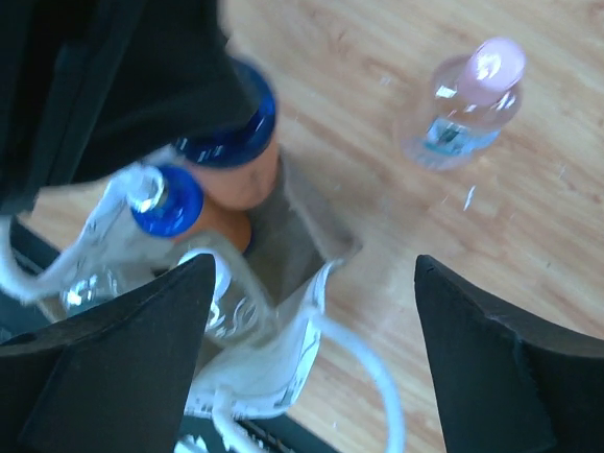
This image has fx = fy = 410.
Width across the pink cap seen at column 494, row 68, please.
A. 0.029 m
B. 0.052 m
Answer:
A
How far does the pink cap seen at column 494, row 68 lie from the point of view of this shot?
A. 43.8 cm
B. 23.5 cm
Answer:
B
